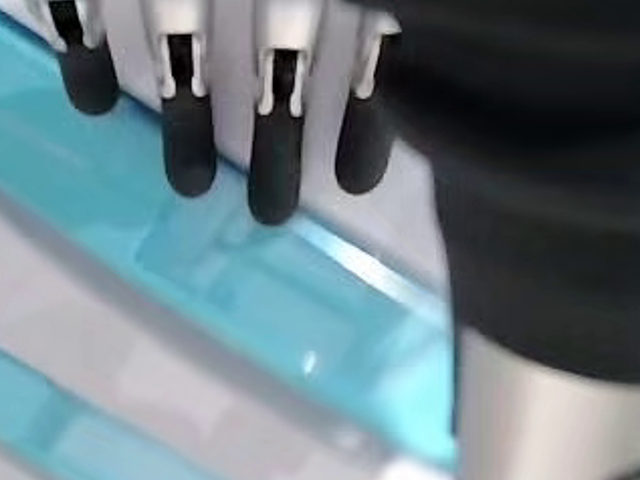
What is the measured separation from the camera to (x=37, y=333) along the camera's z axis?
7.72 inches

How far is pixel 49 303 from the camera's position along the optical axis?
0.19m

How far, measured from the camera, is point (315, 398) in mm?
186

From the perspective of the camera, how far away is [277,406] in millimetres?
191

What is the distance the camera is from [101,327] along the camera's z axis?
0.19 meters

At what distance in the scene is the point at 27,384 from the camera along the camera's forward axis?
21.0 cm

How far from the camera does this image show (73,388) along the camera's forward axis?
206mm

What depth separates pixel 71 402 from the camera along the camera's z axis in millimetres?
210

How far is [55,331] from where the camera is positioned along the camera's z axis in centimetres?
19.4
